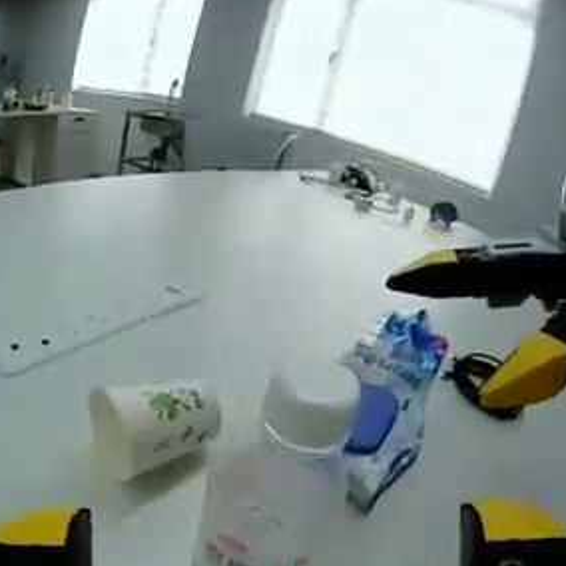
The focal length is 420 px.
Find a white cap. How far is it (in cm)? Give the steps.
Pixel: (311, 399)
Edge pixels: (264, 404), (357, 404)
Size in pixels = 357 - 264 = 93 px
Physical size ≈ 3.1 cm
Depth = focal length × physical size / size in pixels = 420 × 3.1 / 93 = 14.0 cm
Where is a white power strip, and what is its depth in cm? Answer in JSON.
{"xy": [14, 351], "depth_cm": 35.8}
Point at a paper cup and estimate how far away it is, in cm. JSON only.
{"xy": [148, 425], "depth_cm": 26.0}
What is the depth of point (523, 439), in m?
0.432
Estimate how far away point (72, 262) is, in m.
0.546
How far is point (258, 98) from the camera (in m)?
2.664
